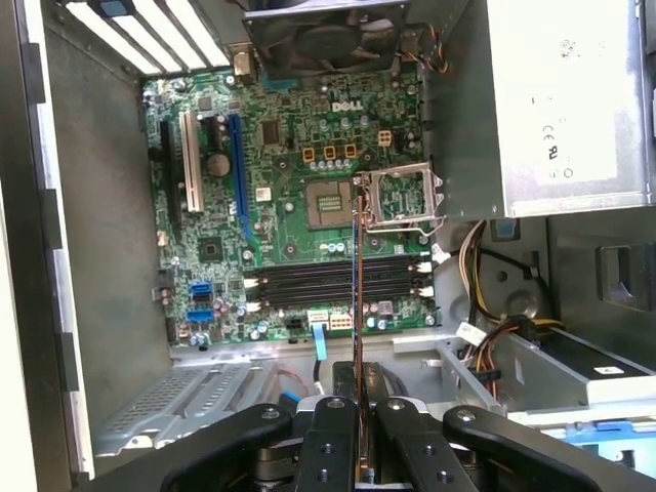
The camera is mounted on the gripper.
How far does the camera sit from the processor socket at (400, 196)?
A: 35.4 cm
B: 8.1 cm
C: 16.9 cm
A

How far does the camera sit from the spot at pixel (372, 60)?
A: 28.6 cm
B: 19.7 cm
A

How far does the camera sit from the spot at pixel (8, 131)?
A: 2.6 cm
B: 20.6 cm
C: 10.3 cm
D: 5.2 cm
B

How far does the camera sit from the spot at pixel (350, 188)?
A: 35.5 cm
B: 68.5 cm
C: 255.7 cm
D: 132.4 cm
A

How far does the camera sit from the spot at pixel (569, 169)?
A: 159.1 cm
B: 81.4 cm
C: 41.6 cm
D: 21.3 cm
D

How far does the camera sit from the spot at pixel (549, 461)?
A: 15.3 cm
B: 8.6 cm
B

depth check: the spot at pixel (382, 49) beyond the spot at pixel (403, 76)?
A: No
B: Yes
A

